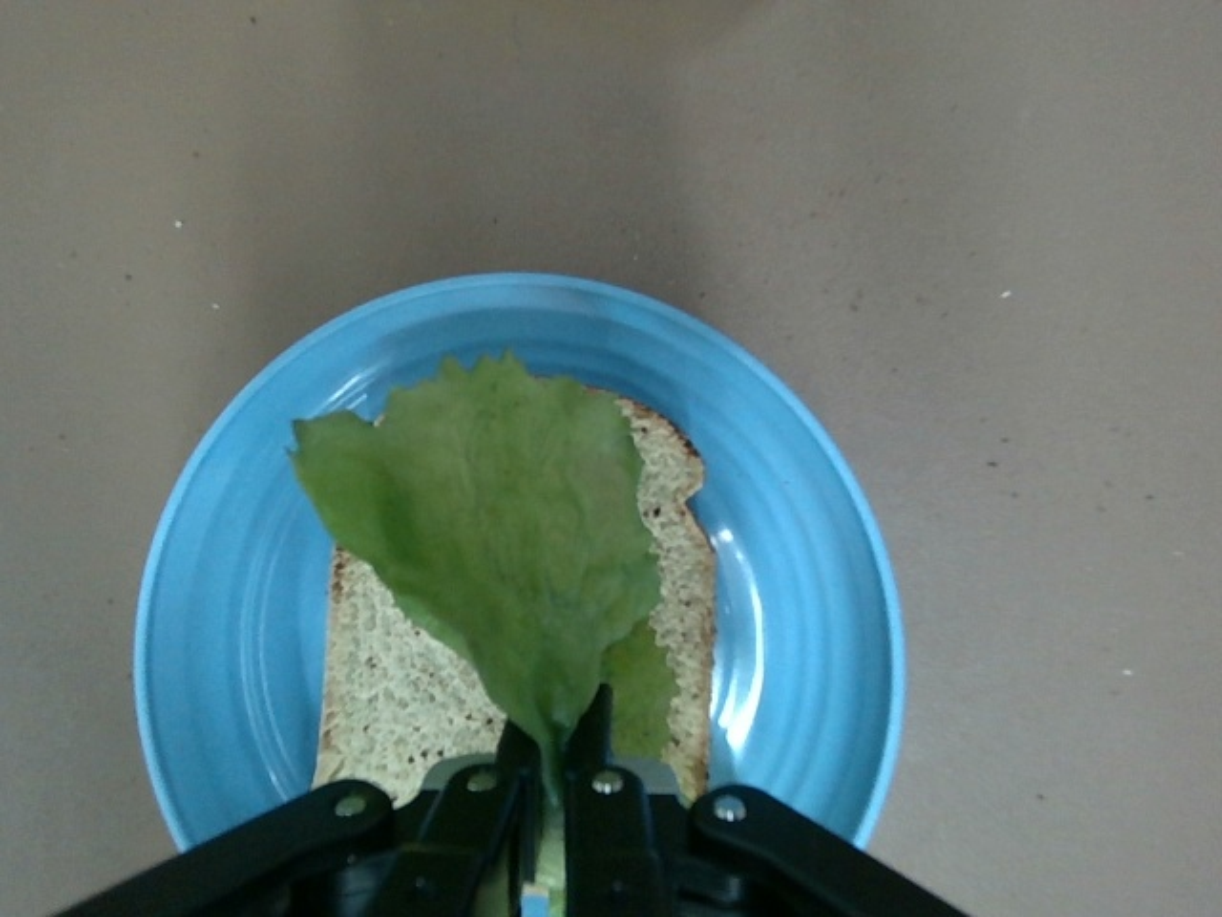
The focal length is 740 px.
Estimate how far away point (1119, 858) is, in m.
0.199
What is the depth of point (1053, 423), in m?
0.205
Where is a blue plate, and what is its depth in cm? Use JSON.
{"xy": [231, 629], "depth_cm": 19.9}
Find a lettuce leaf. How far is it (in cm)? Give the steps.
Position in the image: (485, 497)
Edge pixels: (433, 380), (576, 718)
Apparent span = √((576 − 433)² + (718 − 380)²) = 367 px
Real span ≈ 7.2 cm
Depth = focal length × real span ÷ apparent span = 740 × 7.2 ÷ 367 = 14.5 cm
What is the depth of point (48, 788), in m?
0.222
